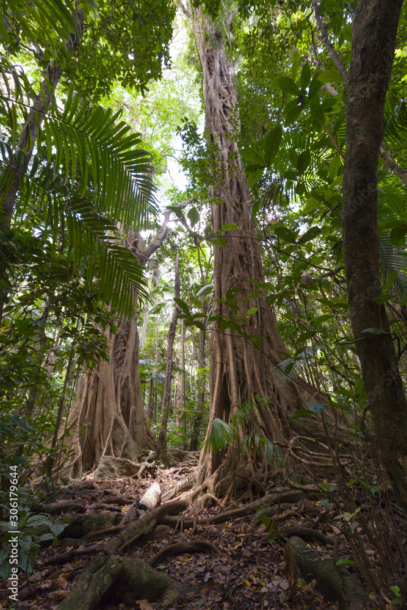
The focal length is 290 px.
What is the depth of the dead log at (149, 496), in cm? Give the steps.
Opposite edges: (158, 483), (139, 508)
Real size ≈ 35.3 cm
Apparent size = √((158 − 139)² + (508 − 483)²) = 31 px
Distance = focal length × real size / apparent size = 290 × 35.3 / 31 = 330.2 cm
